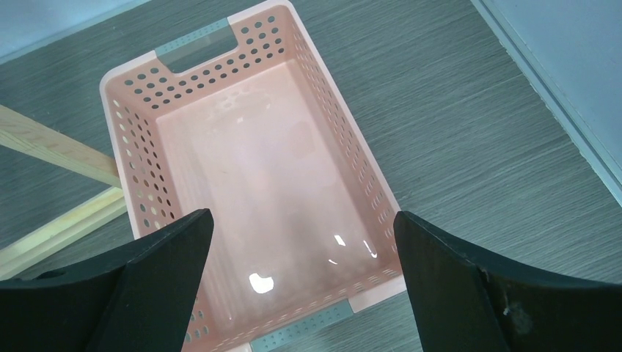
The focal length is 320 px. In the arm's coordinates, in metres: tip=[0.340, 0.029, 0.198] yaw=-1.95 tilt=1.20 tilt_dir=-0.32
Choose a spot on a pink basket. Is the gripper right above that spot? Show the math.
Pink basket: at (238, 141)
Going straight down, the gripper lands at: (330, 254)
Offset right in the image ≈ -0.103 m
Offset up in the image ≈ 0.130 m
Image right, in the arm's axes = (cos(yaw), sin(yaw)) = (cos(-1.95), sin(-1.95)) = (-0.370, -0.929)
Image up, in the arm's axes = (-sin(yaw), cos(yaw)) = (0.929, -0.370)
Move = offset right × image right + offset up × image up = -0.103 × (-0.370, -0.929) + 0.130 × (0.929, -0.370) = (0.159, 0.048) m
Goal = tip + move = (0.340, 0.029) + (0.159, 0.048) = (0.499, 0.077) m
Distance to move = √(0.159² + 0.048²) = 0.166 m
Lined up (within 0.02 m)? 0.166 ≥ 0.02, so no
